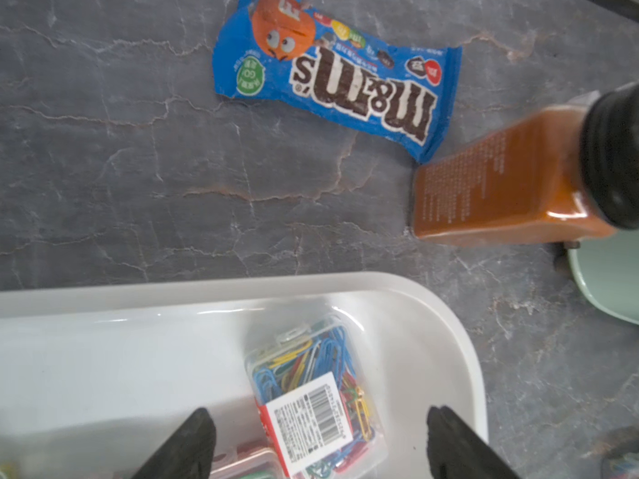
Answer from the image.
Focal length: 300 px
From the wrist camera view, how far is the storage box at column 444, row 331 from the fingertips? Measure in millimeters. Answer in JSON.
Answer: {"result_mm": 59}
